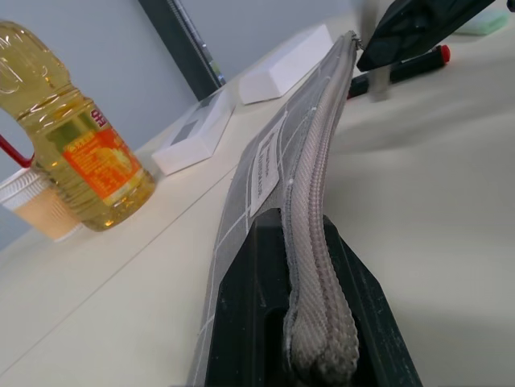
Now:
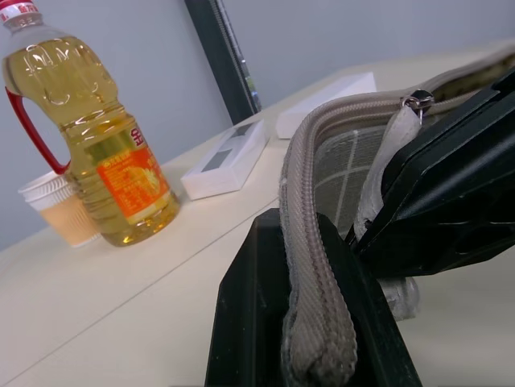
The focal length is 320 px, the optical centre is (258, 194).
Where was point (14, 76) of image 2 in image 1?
out of view
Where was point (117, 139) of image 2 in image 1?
[78, 122]
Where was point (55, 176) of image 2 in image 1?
[23, 171]
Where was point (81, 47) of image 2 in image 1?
[22, 32]
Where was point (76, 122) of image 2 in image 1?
[32, 110]
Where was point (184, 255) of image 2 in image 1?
[164, 223]
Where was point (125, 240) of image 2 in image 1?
[107, 223]
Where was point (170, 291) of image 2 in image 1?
[154, 256]
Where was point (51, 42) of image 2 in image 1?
out of view
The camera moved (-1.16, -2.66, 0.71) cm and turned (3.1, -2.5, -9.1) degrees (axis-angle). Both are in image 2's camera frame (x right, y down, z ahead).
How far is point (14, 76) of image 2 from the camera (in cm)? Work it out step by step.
Match in image 1: out of view, so can't triangulate
Depth by eye ≈ 30.0 cm
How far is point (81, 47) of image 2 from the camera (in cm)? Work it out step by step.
Match in image 1: (22, 32)
Lens distortion: small
Without the rotation = (22, 32) rotated by (-3.1, 2.5, 9.1) degrees = (74, 25)
Shift in y = 25 - 47 = -22 px
Pixels from centre = 25 - 194 = -169 px
Depth = (focal length · move down - pixels from centre · move ahead) / shift = (320 · (-2.66) - (-169) · 0.71) / (-22) = (-851.2 - (-119.99)) / (-22) = -731.21 / (-22) = 33.2 cm
